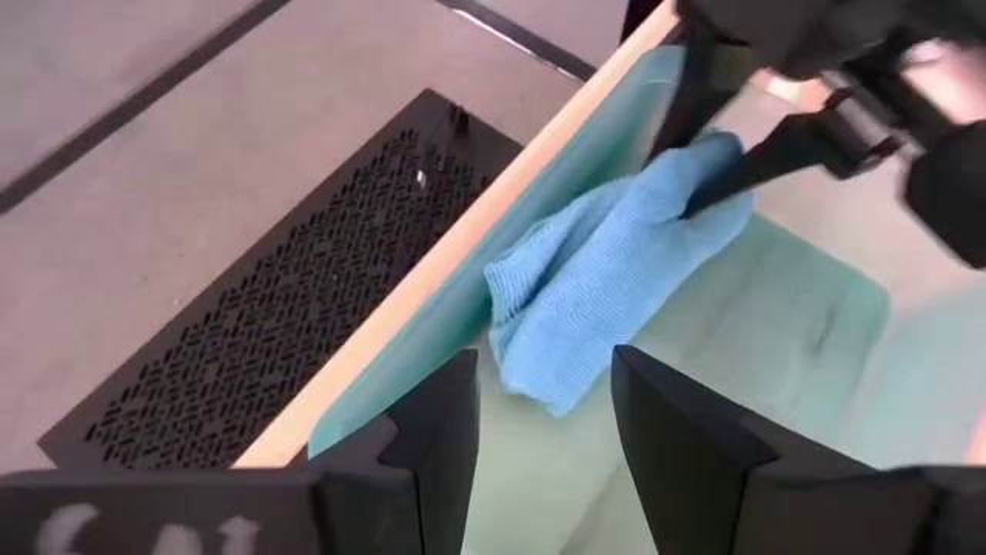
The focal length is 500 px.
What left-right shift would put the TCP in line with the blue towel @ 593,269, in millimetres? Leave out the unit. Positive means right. +31
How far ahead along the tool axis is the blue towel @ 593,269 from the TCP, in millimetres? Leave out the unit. 108
